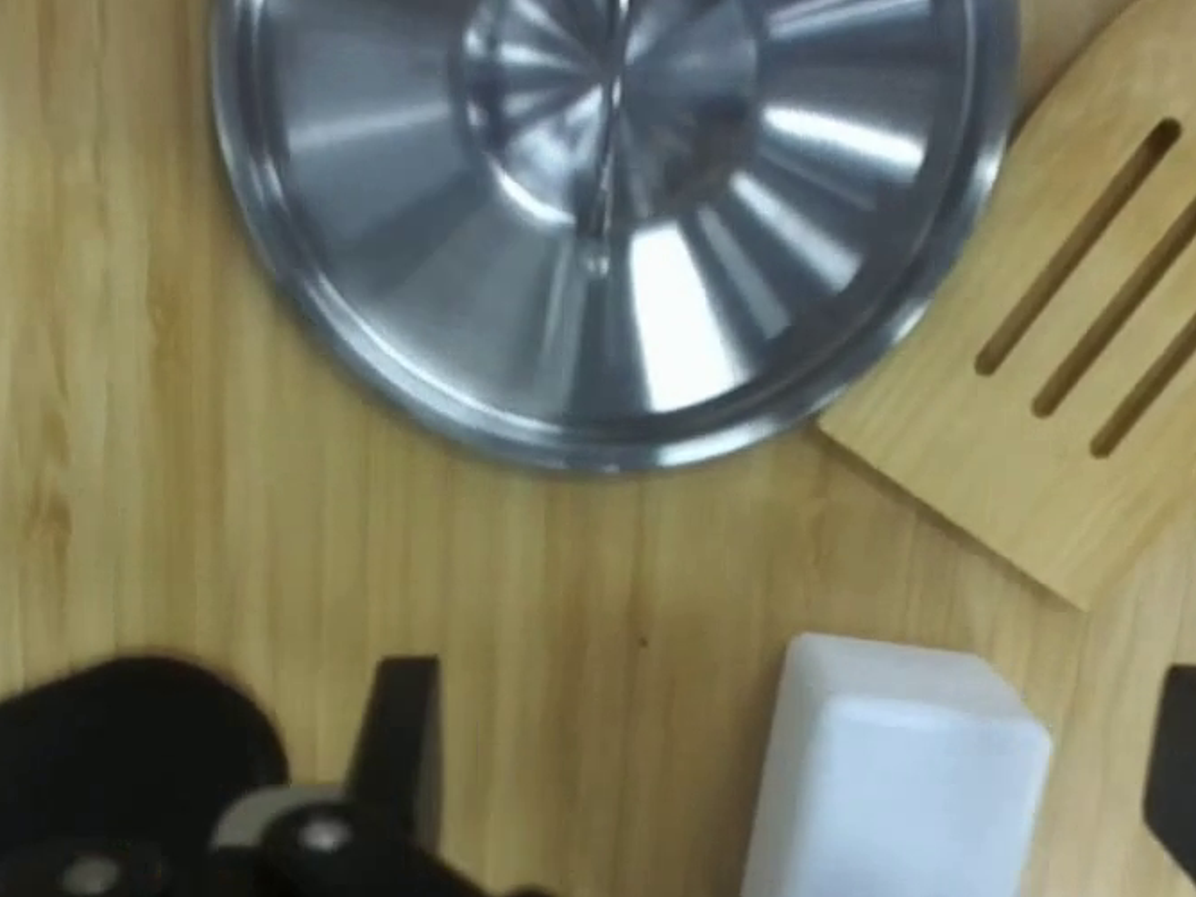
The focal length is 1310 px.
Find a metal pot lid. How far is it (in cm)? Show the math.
Position in the image: (613, 117)
Endpoints: (231, 183), (989, 183)
Size in the image = 989 - 231 = 758 px
Physical size ≈ 11.8 cm
Depth = focal length * physical size / size in the image = 1310 * 11.8 / 758 = 20.4 cm
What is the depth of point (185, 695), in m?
0.233
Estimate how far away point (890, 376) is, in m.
0.212
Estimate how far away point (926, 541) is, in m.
0.222
